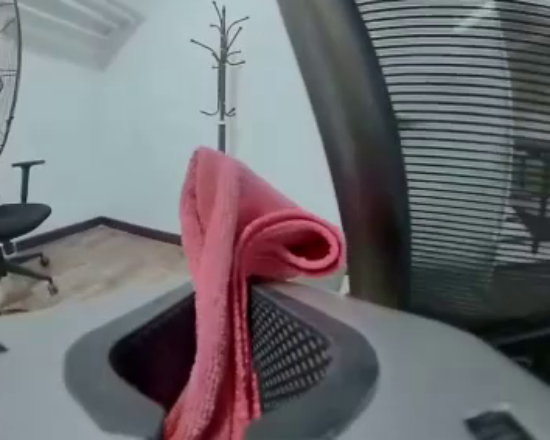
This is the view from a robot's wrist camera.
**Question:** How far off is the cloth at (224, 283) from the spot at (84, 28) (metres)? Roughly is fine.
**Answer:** 2.7 m

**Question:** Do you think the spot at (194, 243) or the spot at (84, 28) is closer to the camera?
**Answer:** the spot at (194, 243)

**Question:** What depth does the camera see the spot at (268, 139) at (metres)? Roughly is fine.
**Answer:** 1.5 m

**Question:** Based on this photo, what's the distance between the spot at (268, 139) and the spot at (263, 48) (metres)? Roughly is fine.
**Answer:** 0.6 m

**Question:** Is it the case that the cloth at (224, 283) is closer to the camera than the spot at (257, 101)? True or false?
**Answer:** true

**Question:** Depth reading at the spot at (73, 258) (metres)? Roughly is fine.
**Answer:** 1.4 m

